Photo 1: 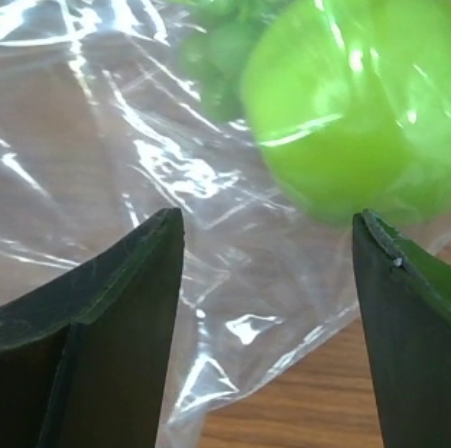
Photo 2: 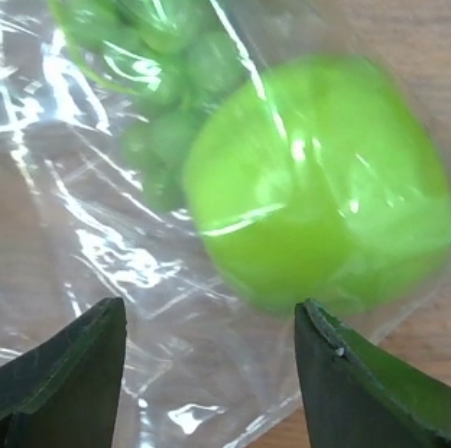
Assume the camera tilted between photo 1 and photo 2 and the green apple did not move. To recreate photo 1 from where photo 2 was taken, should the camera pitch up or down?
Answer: down
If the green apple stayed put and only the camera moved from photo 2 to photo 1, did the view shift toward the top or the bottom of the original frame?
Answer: the bottom
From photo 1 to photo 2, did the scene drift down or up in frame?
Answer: down
